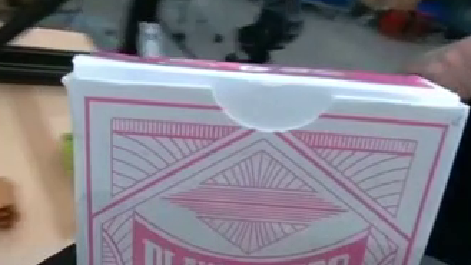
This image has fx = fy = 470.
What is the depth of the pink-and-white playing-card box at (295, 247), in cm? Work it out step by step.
Physical size ≈ 6.7 cm
Opposite edges: (78, 247), (424, 247)
Size in pixels = 424 − 78 = 346 px
Depth = focal length × physical size ÷ size in pixels = 470 × 6.7 ÷ 346 = 9.1 cm
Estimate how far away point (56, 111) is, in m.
0.602
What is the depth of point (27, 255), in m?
0.406
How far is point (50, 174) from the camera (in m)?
0.502
